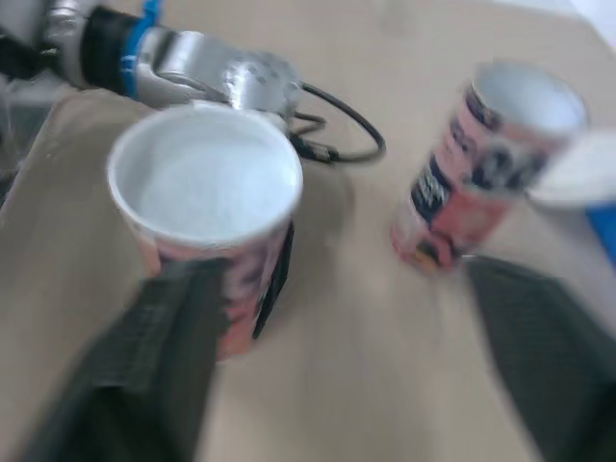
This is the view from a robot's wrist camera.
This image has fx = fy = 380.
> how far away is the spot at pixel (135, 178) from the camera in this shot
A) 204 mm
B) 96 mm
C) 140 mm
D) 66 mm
C) 140 mm
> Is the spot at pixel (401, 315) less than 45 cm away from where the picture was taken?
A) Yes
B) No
A) Yes
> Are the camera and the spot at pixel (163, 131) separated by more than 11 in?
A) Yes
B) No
B) No
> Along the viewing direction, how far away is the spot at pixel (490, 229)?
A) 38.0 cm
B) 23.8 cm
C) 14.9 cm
B) 23.8 cm
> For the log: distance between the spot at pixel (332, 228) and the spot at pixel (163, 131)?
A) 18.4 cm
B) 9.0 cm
A) 18.4 cm
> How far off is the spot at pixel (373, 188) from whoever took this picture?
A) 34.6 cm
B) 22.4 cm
A) 34.6 cm
